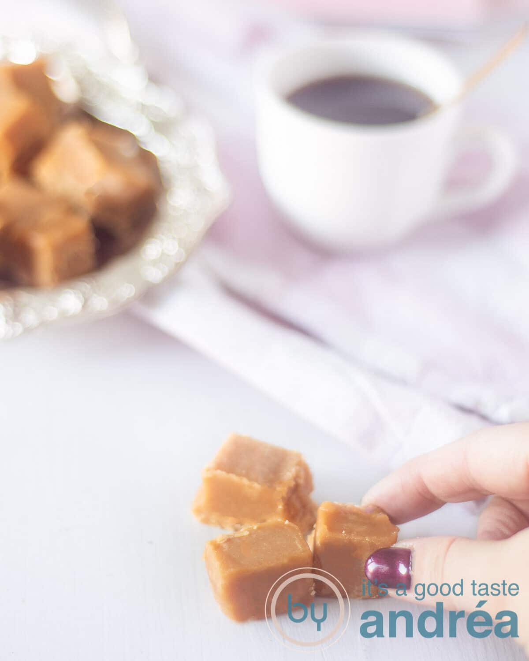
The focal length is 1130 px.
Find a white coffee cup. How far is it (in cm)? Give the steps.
Position in the image: (369, 157)
Edge pixels: (256, 113), (510, 181)
Apparent span = sqrt((510 - 256)**2 + (181 - 113)**2) = 263 px
Physical span ~ 9.3 cm
Distance = focal length * physical span / apparent span = 1130 * 9.3 / 263 = 40.0 cm
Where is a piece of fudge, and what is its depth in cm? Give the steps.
Position in the image: (101, 178)
Edge pixels: (54, 135), (150, 219)
Apparent span = sqrt((150 - 54)**2 + (219 - 135)**2) = 128 px
Physical span ~ 4.4 cm
Distance = focal length * physical span / apparent span = 1130 * 4.4 / 128 = 38.8 cm
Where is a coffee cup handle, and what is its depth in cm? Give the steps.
Position in the image: (490, 179)
Edge pixels: (456, 215), (503, 133)
Apparent span = sqrt((503 - 456)**2 + (215 - 133)**2) = 95 px
Physical span ~ 3.5 cm
Distance = focal length * physical span / apparent span = 1130 * 3.5 / 95 = 41.6 cm
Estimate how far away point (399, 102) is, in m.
0.403
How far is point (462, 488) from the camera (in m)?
0.322
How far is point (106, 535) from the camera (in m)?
0.339
